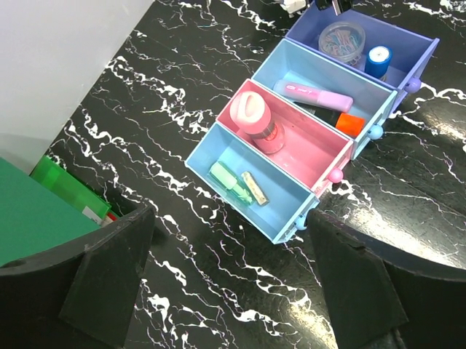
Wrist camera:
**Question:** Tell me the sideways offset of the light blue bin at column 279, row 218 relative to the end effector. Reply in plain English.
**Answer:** Roughly 6.5 cm right for the light blue bin at column 279, row 218.

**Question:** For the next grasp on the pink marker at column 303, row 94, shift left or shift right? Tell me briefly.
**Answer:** Right for the pink marker at column 303, row 94.

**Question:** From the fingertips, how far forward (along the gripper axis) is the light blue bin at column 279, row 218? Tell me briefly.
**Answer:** About 13.6 cm along the axis.

